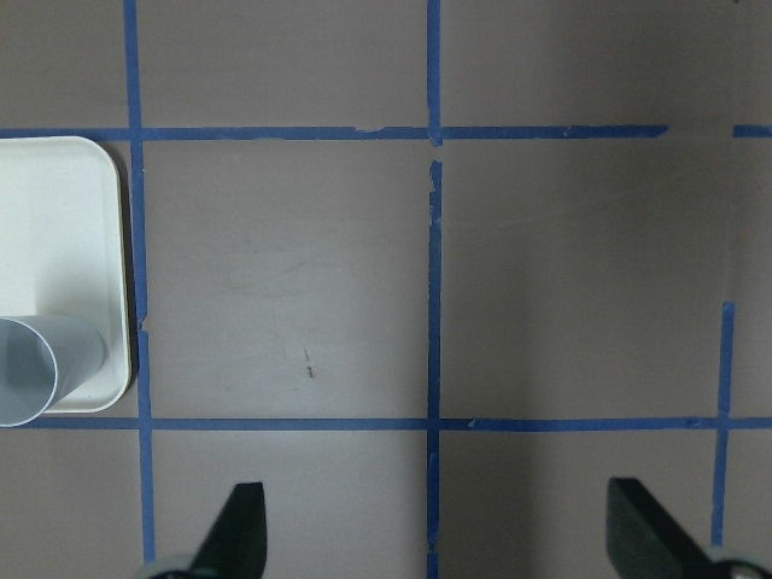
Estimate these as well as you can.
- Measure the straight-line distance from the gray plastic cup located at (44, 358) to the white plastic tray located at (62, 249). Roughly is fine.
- Around 0.09 m
